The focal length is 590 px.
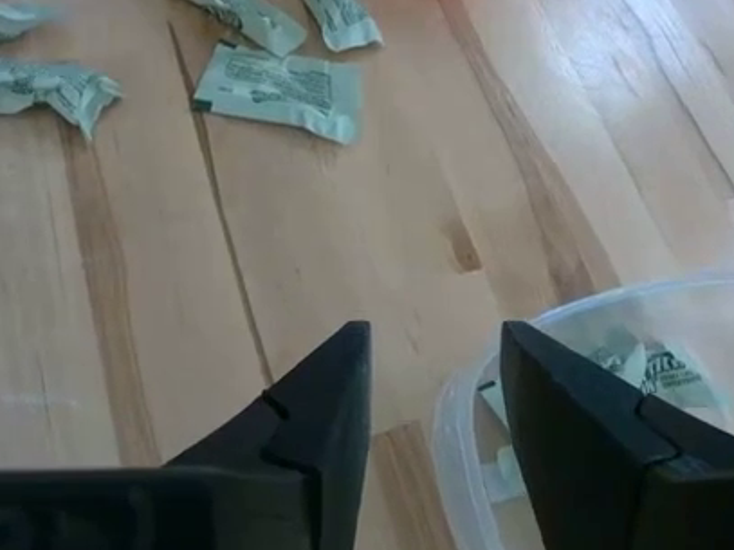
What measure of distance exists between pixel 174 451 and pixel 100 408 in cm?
2.4

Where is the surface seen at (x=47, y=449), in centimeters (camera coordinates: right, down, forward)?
(-8.6, 4.7, 16.4)

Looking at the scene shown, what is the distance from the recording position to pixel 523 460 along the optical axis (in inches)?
3.70

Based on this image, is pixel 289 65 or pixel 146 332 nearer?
pixel 146 332

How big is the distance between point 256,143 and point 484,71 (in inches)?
4.26

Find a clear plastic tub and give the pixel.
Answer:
[668, 365]

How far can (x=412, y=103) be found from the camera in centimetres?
23.7

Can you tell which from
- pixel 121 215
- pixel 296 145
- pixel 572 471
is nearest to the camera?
pixel 572 471

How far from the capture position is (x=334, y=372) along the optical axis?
0.276 ft

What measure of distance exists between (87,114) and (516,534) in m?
0.193

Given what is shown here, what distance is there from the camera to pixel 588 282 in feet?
0.742

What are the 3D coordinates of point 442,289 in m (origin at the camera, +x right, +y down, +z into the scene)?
(0.027, 0.005, 0.210)

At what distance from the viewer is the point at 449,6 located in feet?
0.863

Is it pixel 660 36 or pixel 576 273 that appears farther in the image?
pixel 660 36

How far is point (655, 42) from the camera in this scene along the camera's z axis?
0.290m

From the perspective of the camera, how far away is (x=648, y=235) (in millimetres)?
242

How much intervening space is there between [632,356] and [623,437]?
14.0cm

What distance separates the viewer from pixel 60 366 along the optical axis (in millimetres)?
172
